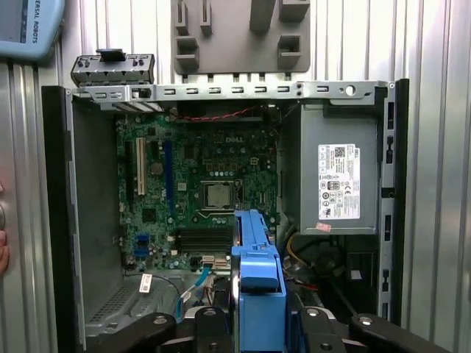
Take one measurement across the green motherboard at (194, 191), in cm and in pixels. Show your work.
True span ≈ 24.4 cm
Endpoints: (119, 192), (277, 190)
Span in the image = √((277 - 119)² + (192 - 190)²) = 158 px
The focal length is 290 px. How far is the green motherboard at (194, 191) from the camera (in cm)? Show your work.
Depth = focal length × true span / span in the image = 290 × 24.4 / 158 = 44.8 cm
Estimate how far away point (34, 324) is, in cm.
49.0
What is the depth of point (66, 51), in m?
0.455
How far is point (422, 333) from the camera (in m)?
0.472
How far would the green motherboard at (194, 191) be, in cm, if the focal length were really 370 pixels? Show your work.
Depth = focal length × true span / span in the image = 370 × 24.4 / 158 = 57.1 cm
